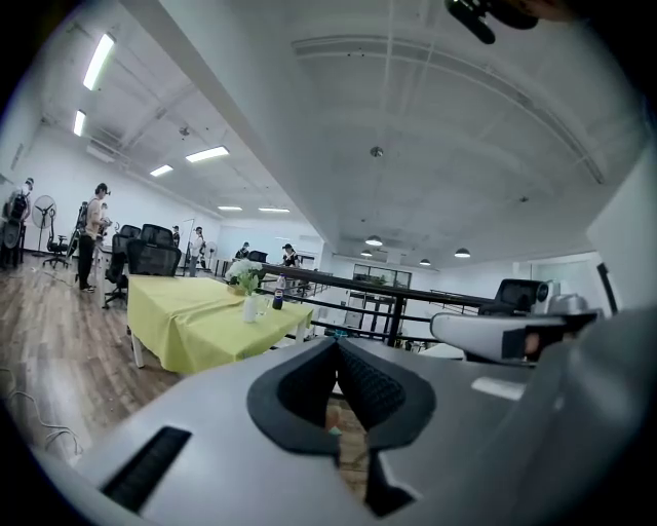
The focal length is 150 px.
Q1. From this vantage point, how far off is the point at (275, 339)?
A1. around 60.4cm

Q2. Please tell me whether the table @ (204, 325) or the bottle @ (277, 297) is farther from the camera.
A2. the bottle

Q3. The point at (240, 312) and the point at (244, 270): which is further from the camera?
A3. the point at (240, 312)

